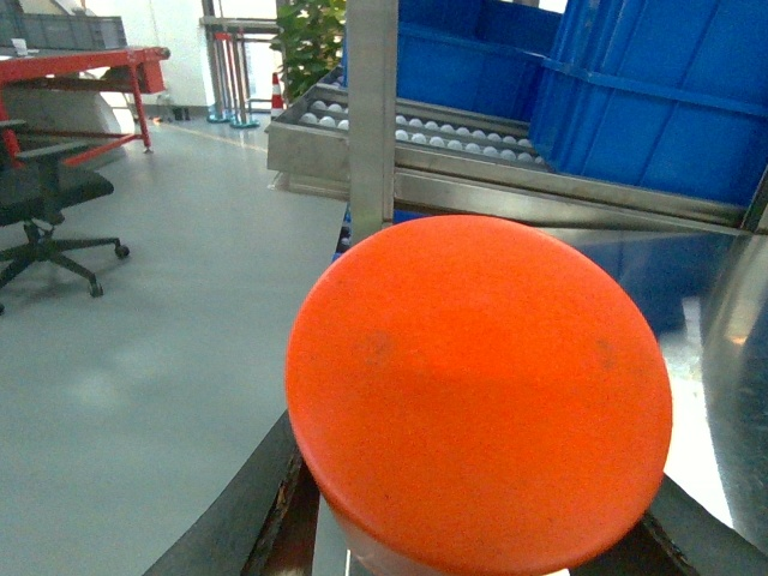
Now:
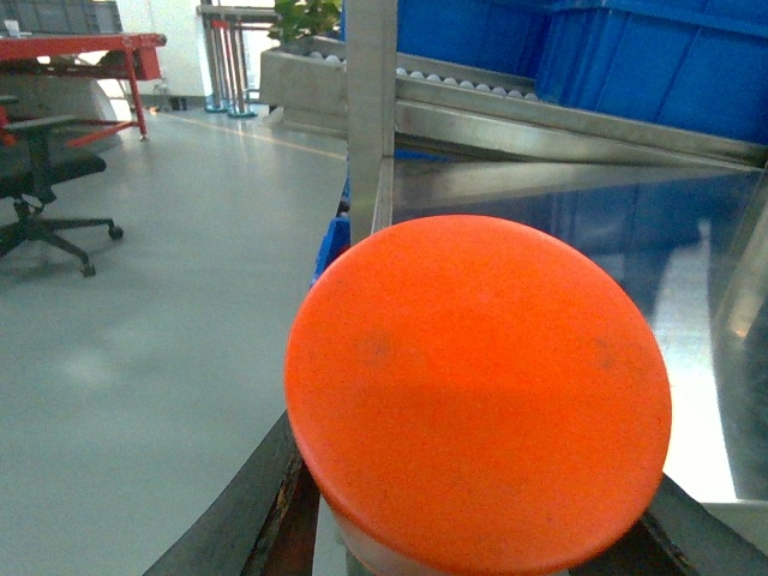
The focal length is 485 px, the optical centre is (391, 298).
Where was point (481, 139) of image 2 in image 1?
[475, 205]
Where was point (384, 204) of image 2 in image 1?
hidden
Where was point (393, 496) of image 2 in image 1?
on the gripper
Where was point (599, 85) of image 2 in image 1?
[586, 150]
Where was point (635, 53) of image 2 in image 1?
[619, 122]
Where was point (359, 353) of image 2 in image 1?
moved
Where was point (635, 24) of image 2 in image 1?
[618, 97]
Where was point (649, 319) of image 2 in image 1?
hidden
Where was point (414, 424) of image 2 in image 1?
moved
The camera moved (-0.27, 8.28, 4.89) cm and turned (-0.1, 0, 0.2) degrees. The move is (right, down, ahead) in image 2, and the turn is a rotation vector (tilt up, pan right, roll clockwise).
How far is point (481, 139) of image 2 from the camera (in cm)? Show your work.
Match in image 1: (475, 205)
Lens distortion: small
Corrected for the turn = (475, 205) rotated by (0.1, 0, -0.2) degrees = (475, 204)
Parallax in y = 204 - 139 = 65 px
Pixels from centre = 204 - 298 = -94 px
Depth = (focal length · move down - pixels from centre · move ahead) / parallax = (485 · 8.28 - (-94) · 4.89) / 65 = (4015.8 - (-459.66)) / 65 = 4475.46 / 65 = 68.9 cm
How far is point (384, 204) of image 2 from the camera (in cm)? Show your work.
Match in image 1: hidden, so can't triangulate
Estimated depth ≈ 53.7 cm
